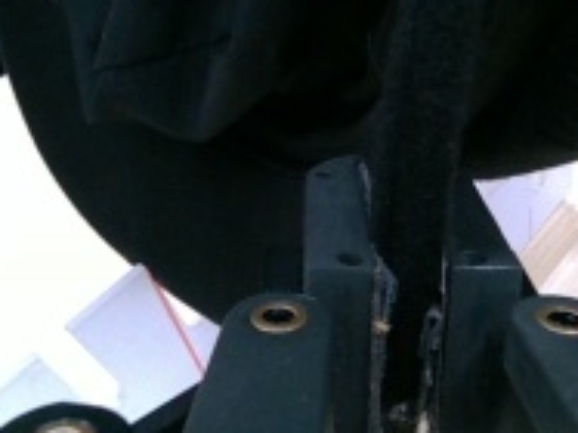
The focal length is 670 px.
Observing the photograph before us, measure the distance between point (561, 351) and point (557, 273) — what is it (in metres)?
0.200

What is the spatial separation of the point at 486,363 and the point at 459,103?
0.107 ft

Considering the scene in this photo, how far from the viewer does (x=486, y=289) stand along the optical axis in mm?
79

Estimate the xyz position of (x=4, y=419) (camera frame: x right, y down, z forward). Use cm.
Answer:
(-7.9, 5.6, 19.4)

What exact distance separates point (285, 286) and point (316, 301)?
0.012 meters

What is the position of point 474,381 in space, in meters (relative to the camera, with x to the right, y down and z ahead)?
(0.023, 0.020, 0.082)

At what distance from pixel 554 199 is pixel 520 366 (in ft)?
0.723

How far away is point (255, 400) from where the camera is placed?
2.44 inches

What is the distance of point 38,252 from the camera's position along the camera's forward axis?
33.3cm

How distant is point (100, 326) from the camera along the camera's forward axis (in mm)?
205

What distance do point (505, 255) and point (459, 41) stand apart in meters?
0.029

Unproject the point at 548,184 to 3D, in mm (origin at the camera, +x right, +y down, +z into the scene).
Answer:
(105, -13, 264)

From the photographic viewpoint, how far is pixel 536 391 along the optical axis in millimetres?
68

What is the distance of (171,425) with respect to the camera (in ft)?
0.225

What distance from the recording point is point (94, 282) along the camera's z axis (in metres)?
0.309

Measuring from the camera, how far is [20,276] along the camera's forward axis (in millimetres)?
324

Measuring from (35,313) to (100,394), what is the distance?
10.4 cm

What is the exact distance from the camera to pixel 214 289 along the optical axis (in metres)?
0.180
